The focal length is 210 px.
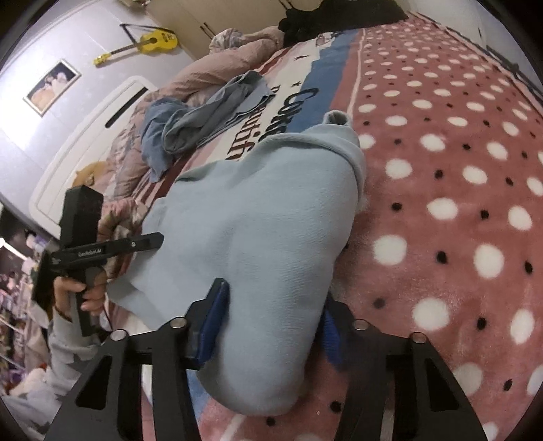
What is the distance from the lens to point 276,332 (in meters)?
0.08

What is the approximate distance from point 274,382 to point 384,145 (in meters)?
0.17

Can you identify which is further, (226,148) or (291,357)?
(226,148)

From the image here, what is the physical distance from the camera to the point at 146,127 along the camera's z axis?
40.4cm

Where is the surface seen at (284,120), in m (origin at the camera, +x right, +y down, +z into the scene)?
(0.024, -0.146, 0.250)

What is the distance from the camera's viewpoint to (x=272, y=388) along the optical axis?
70mm

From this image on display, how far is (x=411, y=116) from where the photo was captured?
4.99 inches

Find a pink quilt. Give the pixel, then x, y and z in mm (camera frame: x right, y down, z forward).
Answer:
[217,64], at (-203, -683, 640)

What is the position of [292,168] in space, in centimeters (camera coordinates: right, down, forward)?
(1.3, -3.2, 10.2)

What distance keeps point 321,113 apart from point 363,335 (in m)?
0.22

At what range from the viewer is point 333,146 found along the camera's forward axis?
0.10 m

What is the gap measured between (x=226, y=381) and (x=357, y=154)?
129 mm

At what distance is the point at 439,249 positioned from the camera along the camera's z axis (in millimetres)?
80

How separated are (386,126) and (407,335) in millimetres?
156

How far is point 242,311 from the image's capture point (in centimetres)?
8.9

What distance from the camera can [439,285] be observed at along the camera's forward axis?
7.2 centimetres

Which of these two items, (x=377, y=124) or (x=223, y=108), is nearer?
(x=377, y=124)

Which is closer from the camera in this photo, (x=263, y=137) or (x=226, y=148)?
(x=263, y=137)
